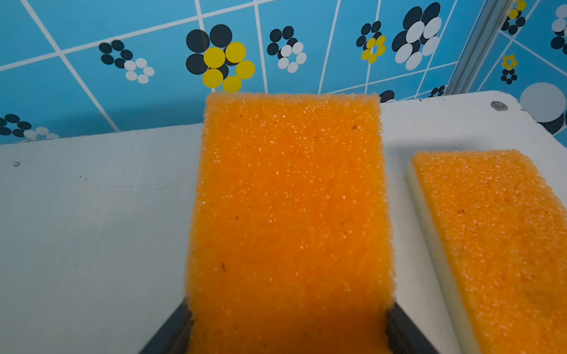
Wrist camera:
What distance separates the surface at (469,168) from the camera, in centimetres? The camera is 15.8 cm from the surface at (469,168).
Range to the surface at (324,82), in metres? Around 0.518 m.
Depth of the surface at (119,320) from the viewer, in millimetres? It's roughly 144 mm from the lens.
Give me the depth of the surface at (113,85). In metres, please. I'd say 0.374 m.
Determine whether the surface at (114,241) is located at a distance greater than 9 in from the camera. No
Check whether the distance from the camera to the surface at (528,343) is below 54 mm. No
